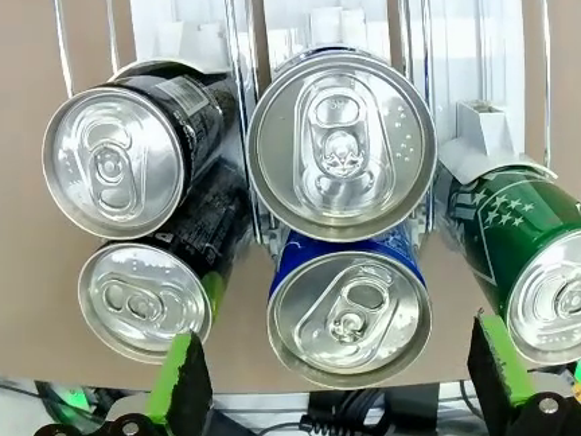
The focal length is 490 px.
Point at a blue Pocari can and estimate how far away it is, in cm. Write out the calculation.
Position in the image: (350, 314)
Edges: (268, 313), (429, 303)
Size in pixels = √((429 − 268)² + (313 − 303)²) = 161 px
Physical size ≈ 4.9 cm
Depth = focal length × physical size / size in pixels = 490 × 4.9 / 161 = 14.9 cm
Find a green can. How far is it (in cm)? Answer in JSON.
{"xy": [550, 264], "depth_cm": 13.6}
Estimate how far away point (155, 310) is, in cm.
16.8
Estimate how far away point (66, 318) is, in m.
0.324
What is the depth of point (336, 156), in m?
0.128
